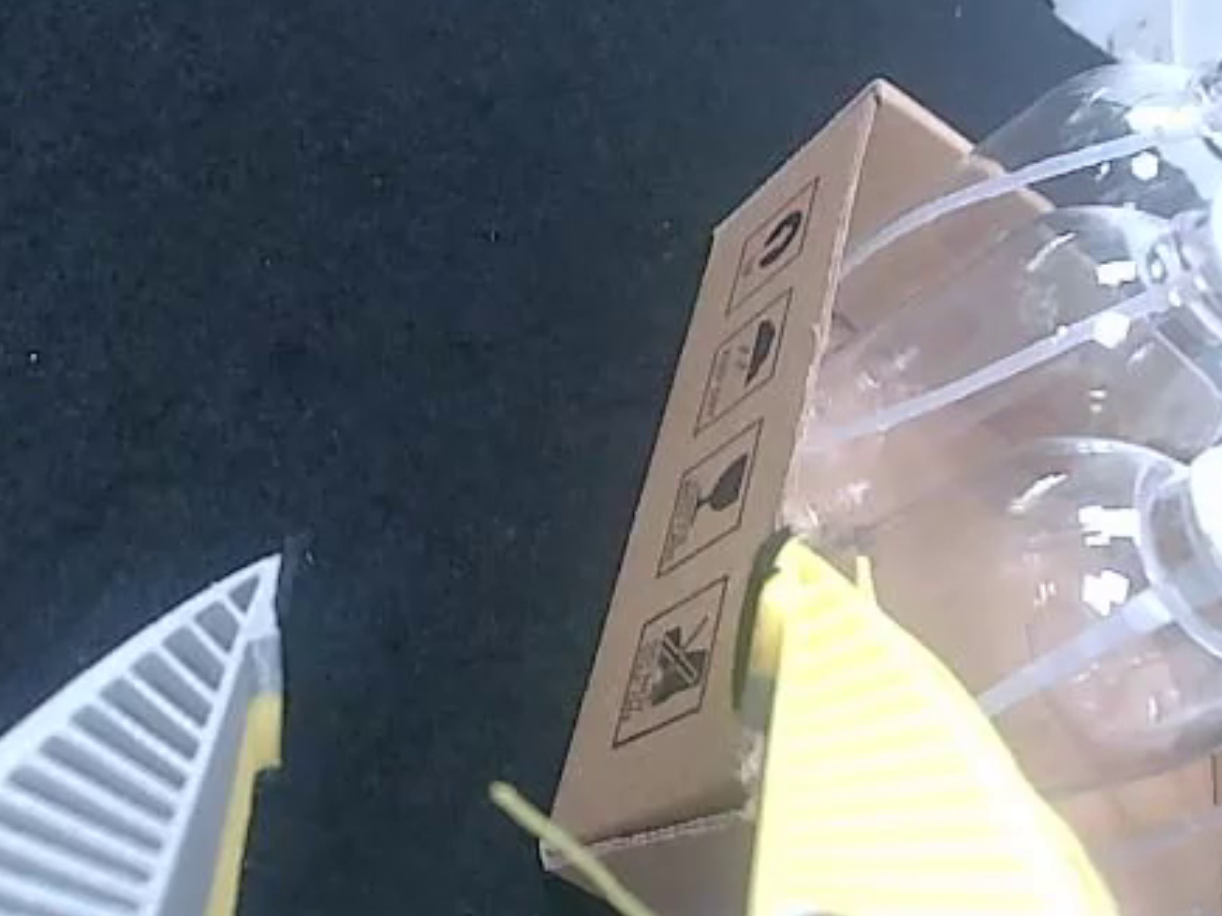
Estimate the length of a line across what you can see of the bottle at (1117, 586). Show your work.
Physical span ≈ 4.1 cm
Opposite edges: (1086, 440), (1157, 772)
Span in pixels = √((1157 - 1086)² + (772 - 440)²) = 340 px
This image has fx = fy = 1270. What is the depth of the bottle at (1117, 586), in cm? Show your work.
Distance = focal length · physical span / span in pixels = 1270 · 4.1 / 340 = 15.3 cm
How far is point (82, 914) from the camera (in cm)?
7.5
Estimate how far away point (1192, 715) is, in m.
0.151
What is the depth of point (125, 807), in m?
0.083
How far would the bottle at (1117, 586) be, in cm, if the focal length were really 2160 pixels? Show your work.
Distance = focal length · physical span / span in pixels = 2160 · 4.1 / 340 = 26.0 cm
